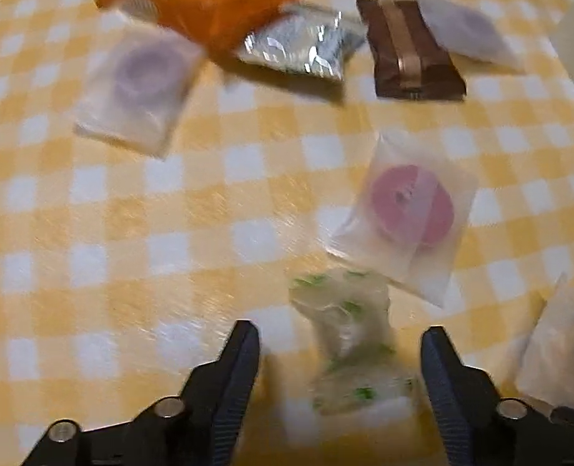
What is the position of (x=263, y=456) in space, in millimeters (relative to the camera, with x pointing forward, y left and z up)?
(154, 13, -97)

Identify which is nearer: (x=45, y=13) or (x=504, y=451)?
(x=504, y=451)

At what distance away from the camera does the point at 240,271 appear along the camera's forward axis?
0.177 metres

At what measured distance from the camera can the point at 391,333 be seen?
0.168 meters

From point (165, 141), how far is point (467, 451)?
7.26 inches

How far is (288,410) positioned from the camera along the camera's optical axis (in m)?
0.160

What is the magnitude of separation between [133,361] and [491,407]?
0.148m

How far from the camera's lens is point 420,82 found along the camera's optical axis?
8.03 inches

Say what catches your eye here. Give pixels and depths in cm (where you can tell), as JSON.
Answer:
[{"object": "brown bar", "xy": [411, 55]}, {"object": "orange packet", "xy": [214, 5], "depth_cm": 19.6}, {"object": "green-and-white wrapped candy", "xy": [351, 348]}, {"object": "silver packet", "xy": [301, 42]}, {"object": "yellow checked cloth", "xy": [27, 236], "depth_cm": 17.9}, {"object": "pink ring packet", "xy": [411, 211]}]

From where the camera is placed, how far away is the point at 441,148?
195mm

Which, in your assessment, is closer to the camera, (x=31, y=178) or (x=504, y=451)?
(x=504, y=451)

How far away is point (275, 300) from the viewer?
17.4 cm

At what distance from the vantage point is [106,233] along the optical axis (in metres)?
0.180

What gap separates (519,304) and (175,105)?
8.05 inches

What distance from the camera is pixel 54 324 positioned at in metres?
0.168

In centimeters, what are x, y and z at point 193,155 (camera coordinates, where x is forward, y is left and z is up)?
(19.2, 4.7, 3.8)

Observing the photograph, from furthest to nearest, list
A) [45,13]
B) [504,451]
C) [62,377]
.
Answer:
[45,13]
[62,377]
[504,451]

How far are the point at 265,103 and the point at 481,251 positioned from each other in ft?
0.440
